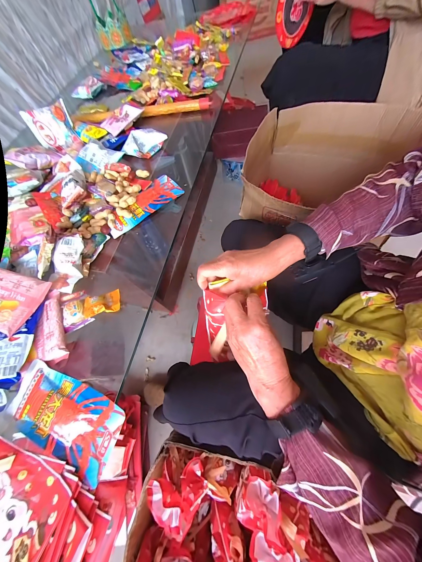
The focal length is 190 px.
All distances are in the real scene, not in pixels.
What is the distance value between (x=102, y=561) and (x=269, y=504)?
268mm

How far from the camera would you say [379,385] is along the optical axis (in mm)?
265

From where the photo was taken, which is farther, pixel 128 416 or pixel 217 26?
pixel 217 26

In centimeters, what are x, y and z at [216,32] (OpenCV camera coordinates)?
(2.1, -91.8, 71.0)

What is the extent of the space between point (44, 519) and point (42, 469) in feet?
0.173

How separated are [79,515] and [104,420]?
99 millimetres

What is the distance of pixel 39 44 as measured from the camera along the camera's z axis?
0.698 meters

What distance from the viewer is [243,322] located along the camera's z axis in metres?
0.268

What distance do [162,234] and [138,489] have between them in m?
0.868

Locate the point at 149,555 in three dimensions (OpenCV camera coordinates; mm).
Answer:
(-119, 535, 374)

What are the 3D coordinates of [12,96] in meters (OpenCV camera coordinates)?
(-0.689, -0.639, 0.665)

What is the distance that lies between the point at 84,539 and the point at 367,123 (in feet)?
3.480

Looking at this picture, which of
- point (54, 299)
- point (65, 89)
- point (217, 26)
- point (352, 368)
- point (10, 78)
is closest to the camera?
point (352, 368)

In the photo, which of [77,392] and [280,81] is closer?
[77,392]

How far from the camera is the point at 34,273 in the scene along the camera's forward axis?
40.0 centimetres

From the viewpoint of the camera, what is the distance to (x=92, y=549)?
0.238 metres

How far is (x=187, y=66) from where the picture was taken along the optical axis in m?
0.621

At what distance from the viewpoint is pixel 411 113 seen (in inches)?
20.39

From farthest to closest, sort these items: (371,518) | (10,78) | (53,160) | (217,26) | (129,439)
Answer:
(217,26) > (10,78) > (129,439) > (53,160) > (371,518)

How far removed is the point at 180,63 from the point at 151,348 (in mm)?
1009

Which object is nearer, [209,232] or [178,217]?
[178,217]

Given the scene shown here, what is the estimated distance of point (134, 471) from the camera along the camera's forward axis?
61.3 centimetres

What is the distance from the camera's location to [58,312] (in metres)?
0.357
